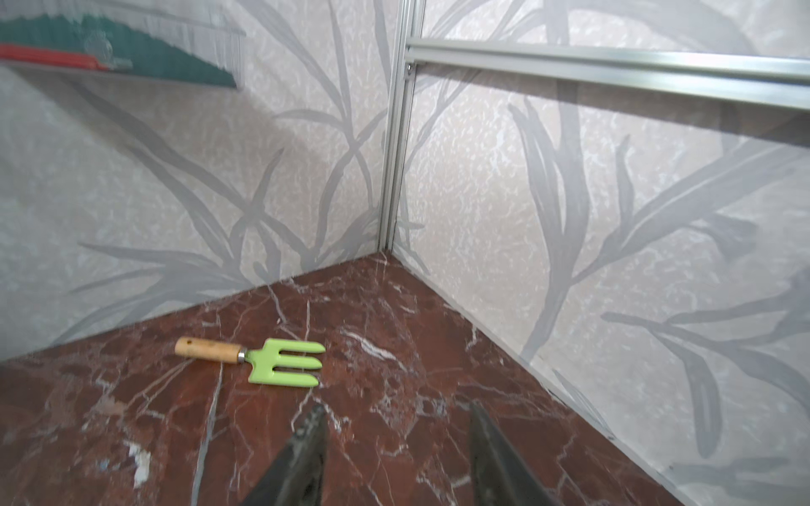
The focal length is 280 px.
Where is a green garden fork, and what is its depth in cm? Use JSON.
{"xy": [265, 359], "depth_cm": 39.8}
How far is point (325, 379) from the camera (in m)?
0.391
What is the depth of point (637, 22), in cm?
29.8
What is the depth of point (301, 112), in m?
0.481
